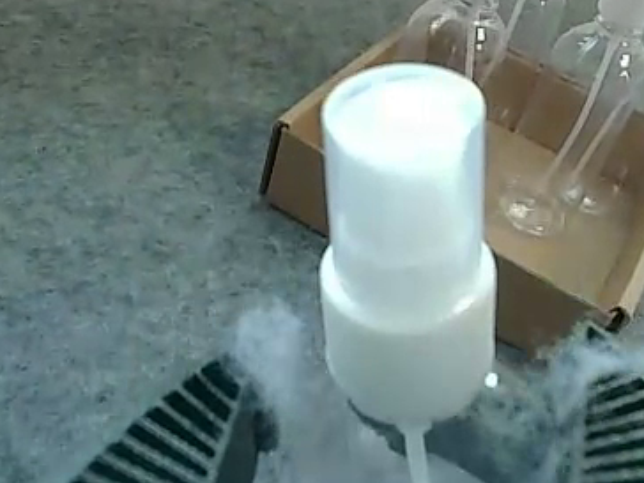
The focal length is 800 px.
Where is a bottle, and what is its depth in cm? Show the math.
Position in the image: (602, 53)
Edges: (553, 52), (635, 80)
Size in pixels = sqrt((635 - 553)**2 + (80 - 52)**2) = 87 px
True size ~ 3.6 cm
Distance from the camera = focal length * true size / size in pixels = 800 * 3.6 / 87 = 33.1 cm
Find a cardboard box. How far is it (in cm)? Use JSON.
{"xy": [590, 271], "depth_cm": 35.6}
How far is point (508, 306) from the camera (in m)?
0.30
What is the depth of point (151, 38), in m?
0.42
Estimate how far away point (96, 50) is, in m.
0.40
